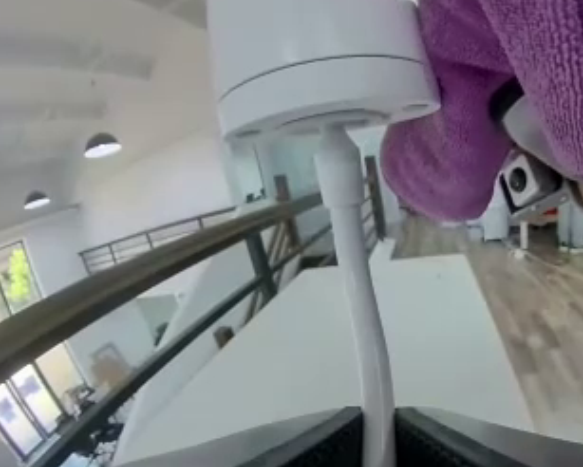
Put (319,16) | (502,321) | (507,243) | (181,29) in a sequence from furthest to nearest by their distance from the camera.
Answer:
(181,29) > (507,243) > (502,321) > (319,16)

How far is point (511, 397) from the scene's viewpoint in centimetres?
28.8

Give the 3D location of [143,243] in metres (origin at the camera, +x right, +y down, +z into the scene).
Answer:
(-3.298, 0.178, 6.422)

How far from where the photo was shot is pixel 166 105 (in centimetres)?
513.6

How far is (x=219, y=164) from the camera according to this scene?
17.110ft

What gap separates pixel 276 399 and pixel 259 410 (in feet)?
0.119

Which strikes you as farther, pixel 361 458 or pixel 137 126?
pixel 137 126

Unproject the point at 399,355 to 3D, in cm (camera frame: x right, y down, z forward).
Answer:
(19.5, 23.1, 47.9)

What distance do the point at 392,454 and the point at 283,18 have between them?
154 mm

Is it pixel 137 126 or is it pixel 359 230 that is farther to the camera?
pixel 137 126

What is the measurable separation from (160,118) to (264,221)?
5173mm

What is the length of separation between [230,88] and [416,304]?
0.675 metres

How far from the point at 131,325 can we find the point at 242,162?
4040mm

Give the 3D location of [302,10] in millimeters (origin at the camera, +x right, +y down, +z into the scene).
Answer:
(0, -72, 83)

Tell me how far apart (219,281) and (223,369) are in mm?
2695

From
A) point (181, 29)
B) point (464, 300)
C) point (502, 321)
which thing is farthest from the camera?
point (181, 29)

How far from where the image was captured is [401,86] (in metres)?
0.083

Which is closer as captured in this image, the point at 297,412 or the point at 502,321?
the point at 297,412

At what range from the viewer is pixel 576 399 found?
787 mm

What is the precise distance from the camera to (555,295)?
162.3cm

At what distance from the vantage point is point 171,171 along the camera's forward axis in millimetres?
5579

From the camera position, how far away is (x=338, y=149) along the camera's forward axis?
10.9 cm

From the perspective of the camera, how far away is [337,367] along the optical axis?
20.07 inches
